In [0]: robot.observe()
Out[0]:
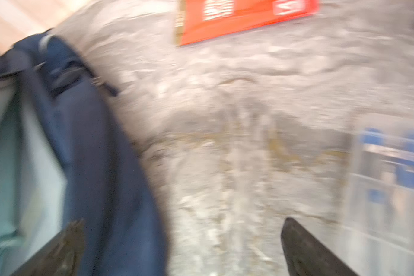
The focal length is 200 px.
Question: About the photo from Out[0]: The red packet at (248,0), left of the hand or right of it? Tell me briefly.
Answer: The answer is right.

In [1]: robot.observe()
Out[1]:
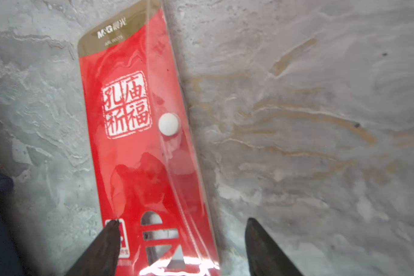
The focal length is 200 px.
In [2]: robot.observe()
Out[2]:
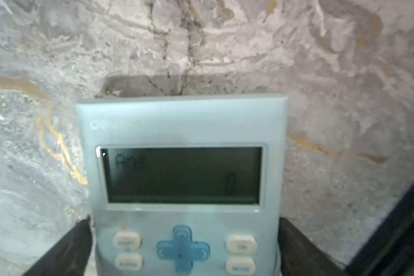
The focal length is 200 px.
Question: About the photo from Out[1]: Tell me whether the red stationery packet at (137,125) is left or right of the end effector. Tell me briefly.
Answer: Left!

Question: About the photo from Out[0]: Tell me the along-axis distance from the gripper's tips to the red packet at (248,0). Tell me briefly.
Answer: I'd say 21.0 centimeters.

